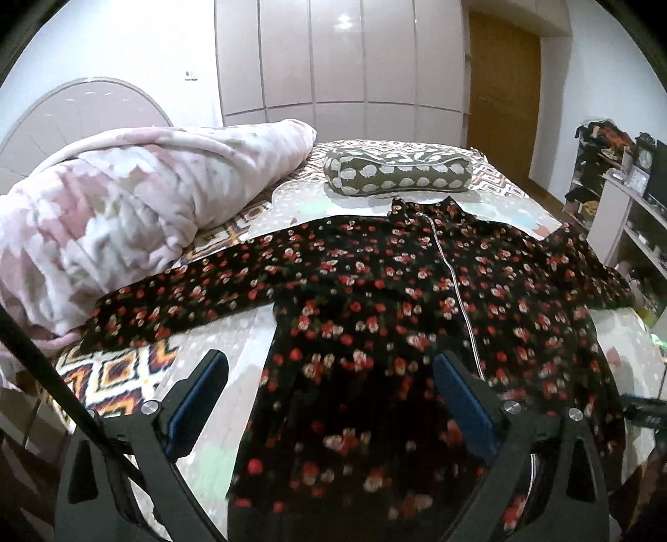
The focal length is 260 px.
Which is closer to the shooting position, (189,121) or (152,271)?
(152,271)

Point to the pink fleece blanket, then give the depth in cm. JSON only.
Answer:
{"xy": [125, 200], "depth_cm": 32.0}

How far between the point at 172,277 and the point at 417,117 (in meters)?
2.17

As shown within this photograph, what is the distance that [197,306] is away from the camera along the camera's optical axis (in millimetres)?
328

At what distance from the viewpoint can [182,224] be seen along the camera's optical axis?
0.42 metres

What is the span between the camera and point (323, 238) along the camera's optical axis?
1.525 feet

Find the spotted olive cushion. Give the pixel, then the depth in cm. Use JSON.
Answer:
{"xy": [396, 177], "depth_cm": 60.2}

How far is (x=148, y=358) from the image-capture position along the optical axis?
278mm

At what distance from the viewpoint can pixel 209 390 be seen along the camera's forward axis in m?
0.09

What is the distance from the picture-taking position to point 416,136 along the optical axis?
1.87 meters

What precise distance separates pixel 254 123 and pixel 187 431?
241.0 centimetres

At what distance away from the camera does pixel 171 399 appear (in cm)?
6.9

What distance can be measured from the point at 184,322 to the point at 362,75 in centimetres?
215.9

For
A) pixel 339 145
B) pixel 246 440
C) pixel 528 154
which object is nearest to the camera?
pixel 246 440

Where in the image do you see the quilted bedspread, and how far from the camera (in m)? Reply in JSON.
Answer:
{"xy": [234, 367], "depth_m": 0.268}

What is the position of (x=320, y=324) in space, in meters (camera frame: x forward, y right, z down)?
(0.310, -0.013, 0.054)

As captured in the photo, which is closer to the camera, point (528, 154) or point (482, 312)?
point (482, 312)

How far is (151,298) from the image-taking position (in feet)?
1.15

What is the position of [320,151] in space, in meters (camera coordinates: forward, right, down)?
(1.135, -0.053, -0.623)

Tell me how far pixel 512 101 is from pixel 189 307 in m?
3.42
